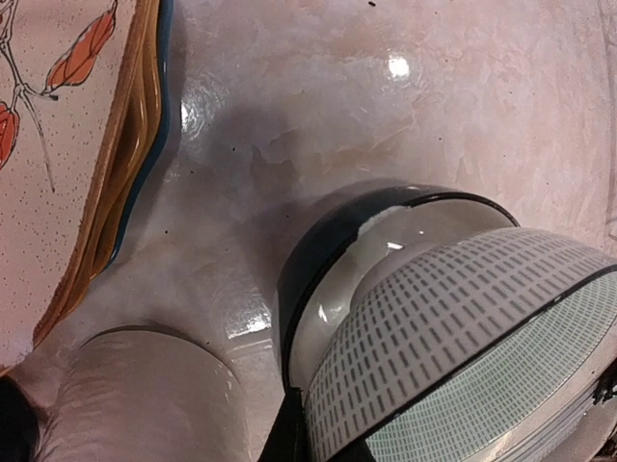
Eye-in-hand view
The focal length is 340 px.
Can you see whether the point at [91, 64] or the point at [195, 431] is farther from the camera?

The point at [195, 431] is deeper.

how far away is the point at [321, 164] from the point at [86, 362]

approx 14.2 cm

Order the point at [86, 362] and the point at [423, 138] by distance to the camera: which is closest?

The point at [86, 362] is closer.

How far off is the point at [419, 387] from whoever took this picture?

5.1 cm from the camera.

